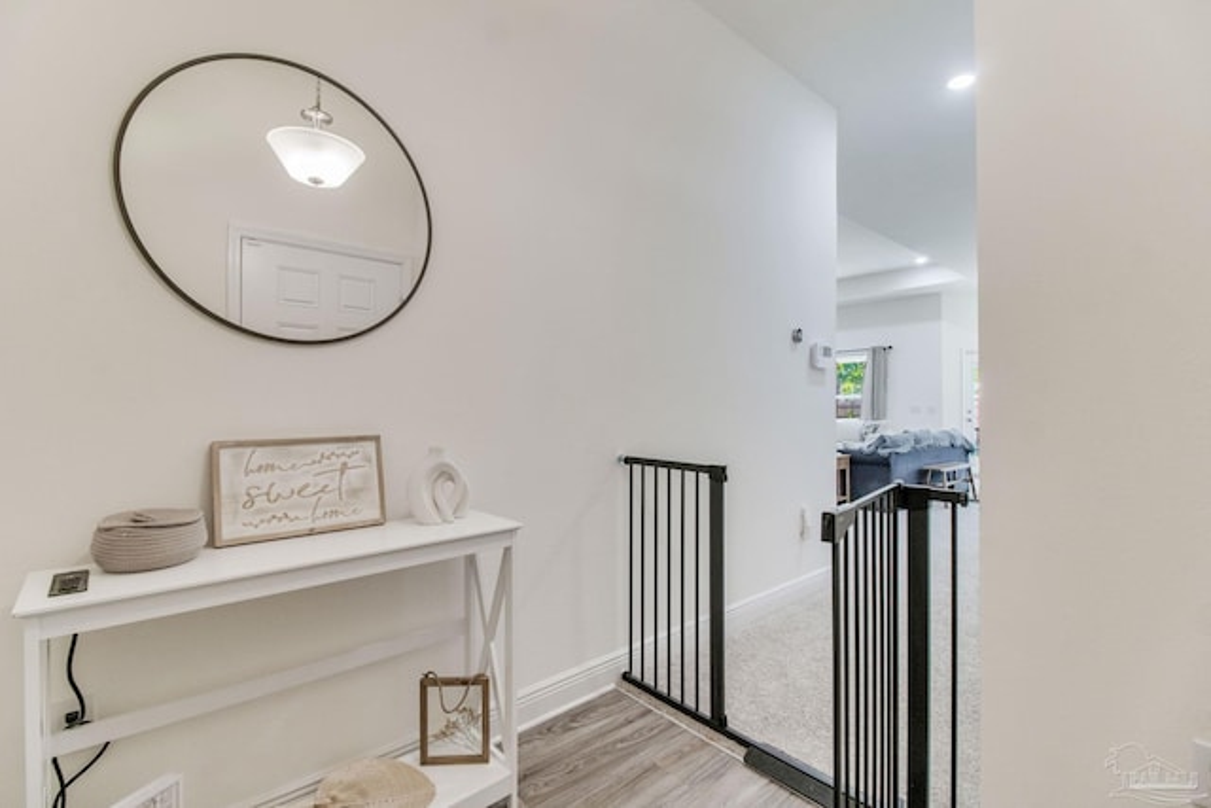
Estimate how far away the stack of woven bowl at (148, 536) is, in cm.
108.5
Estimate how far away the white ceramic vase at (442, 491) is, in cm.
152.0
